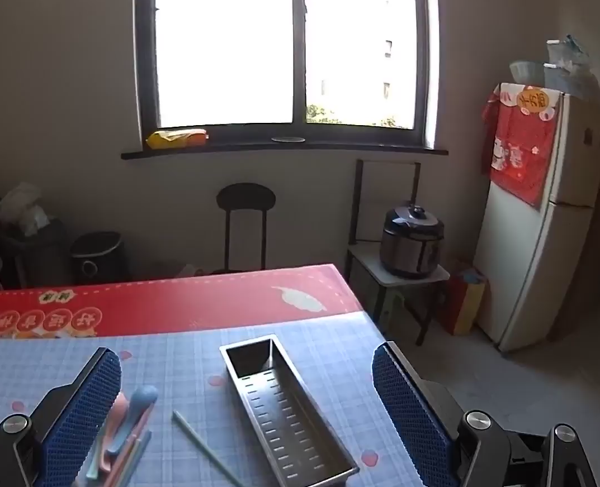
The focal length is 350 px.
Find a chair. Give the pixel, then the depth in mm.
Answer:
(246, 197), 1392 mm

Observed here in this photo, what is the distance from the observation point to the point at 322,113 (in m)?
1.583

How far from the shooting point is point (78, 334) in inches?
22.00

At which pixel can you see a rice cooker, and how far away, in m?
(411, 240), 1.348 m

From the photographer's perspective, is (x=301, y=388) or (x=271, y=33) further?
(x=271, y=33)

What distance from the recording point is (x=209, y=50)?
131.3cm

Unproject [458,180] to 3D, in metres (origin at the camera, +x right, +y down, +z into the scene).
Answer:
(0.887, -0.350, 1.760)

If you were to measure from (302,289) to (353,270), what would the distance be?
105.0 cm

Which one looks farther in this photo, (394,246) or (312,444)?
(394,246)

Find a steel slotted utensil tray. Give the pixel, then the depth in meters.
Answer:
[288,421], 0.448 meters

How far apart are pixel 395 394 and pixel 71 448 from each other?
94 millimetres

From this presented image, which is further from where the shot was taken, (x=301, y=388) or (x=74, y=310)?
(x=74, y=310)

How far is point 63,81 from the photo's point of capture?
3.428 ft

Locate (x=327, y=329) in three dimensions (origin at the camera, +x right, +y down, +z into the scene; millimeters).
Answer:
(56, 164, 647)

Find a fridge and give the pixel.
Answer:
[540,220]

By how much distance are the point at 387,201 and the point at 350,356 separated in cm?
122.6

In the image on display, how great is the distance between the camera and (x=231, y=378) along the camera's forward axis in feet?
1.697

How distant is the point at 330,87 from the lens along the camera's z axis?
1.542 meters

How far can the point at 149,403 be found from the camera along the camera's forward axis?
1.432 ft

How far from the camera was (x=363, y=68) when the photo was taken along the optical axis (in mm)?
1547

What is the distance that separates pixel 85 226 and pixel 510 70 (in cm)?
236.1
